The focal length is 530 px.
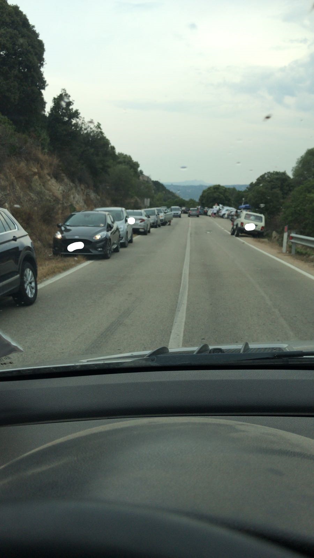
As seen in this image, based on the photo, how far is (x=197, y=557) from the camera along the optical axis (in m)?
1.22

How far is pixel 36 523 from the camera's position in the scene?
1.37 m

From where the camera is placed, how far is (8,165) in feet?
91.5

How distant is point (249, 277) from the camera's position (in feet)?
43.9

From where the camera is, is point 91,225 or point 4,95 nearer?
point 91,225

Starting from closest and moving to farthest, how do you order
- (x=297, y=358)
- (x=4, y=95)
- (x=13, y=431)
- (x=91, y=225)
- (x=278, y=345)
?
(x=13, y=431) → (x=297, y=358) → (x=278, y=345) → (x=91, y=225) → (x=4, y=95)

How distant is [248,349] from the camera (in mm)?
3510

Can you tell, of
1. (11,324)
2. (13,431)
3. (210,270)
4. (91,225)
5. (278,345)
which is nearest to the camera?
(13,431)

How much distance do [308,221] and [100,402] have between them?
2708cm

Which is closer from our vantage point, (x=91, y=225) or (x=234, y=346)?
(x=234, y=346)

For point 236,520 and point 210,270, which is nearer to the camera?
point 236,520

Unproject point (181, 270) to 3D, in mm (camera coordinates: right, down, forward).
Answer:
(679, -226, 14617)

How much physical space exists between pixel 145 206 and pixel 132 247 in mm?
48788

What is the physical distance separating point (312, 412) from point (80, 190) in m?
40.1

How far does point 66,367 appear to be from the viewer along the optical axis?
123 inches

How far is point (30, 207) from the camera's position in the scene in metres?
23.7

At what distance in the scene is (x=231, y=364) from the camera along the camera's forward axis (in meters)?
3.00

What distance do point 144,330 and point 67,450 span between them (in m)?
5.80

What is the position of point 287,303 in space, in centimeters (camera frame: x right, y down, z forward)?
(241, 45, 978)

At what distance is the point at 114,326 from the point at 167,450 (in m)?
6.18

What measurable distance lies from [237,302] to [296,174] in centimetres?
7070

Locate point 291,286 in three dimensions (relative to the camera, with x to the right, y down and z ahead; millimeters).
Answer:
(3059, 171, 12078)

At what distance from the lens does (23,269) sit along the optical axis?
351 inches
